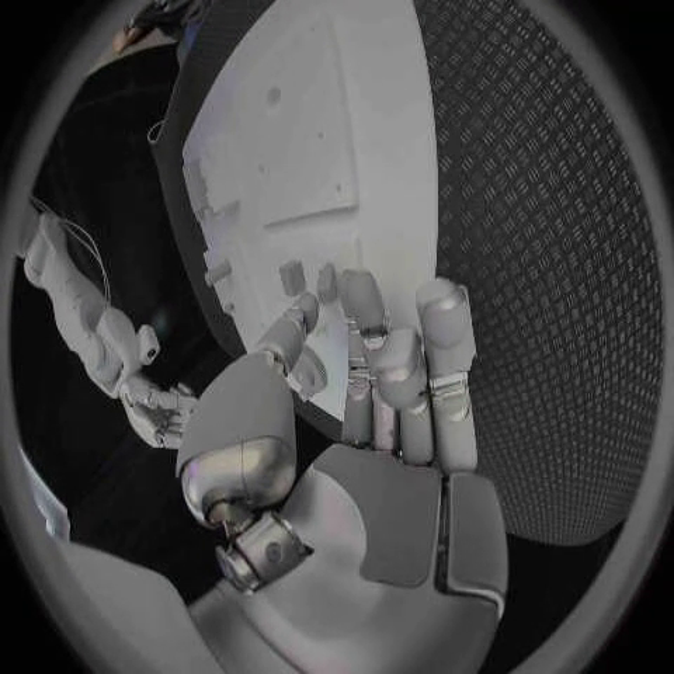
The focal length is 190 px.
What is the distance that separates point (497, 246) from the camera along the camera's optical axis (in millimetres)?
82

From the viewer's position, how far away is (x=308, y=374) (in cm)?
23.3

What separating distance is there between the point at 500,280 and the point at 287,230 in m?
0.171

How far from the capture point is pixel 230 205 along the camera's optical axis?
0.177 meters

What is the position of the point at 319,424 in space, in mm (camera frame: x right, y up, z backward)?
(-41, -142, -363)

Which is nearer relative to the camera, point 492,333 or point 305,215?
point 492,333

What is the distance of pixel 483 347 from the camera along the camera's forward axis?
4.38 inches

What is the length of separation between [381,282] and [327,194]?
6.3 cm

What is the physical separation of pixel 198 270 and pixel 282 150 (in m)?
0.468

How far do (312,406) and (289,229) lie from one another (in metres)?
0.258

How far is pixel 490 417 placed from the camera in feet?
0.421

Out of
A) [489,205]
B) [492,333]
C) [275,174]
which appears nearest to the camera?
[489,205]

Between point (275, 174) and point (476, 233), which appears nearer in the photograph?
point (476, 233)

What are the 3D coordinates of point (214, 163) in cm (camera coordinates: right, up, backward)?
(-14.2, 15.7, -15.1)

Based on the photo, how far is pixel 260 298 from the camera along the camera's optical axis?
0.244 m

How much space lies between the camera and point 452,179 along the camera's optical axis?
81 millimetres

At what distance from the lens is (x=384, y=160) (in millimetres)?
93

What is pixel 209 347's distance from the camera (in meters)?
1.239

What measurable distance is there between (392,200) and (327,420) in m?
0.295

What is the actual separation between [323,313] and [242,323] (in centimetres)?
22.5

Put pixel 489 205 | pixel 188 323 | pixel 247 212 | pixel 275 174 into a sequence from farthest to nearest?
1. pixel 188 323
2. pixel 247 212
3. pixel 275 174
4. pixel 489 205

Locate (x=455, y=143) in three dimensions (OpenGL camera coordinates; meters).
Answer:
(0.063, 0.084, -0.071)
